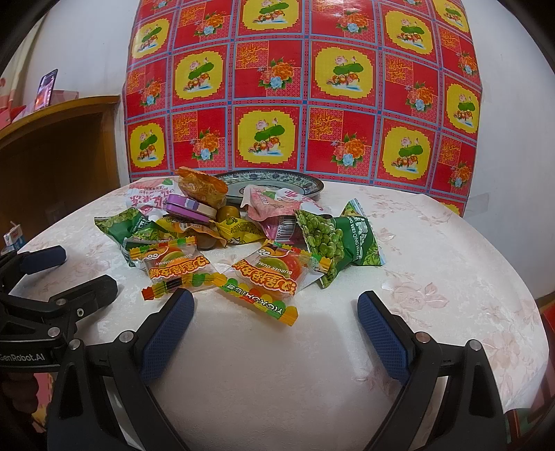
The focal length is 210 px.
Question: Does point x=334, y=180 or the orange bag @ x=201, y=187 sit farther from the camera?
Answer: point x=334, y=180

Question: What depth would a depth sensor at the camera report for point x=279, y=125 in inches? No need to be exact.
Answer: roughly 15 inches

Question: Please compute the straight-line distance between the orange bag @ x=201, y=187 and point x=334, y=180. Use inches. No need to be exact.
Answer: roughly 12 inches

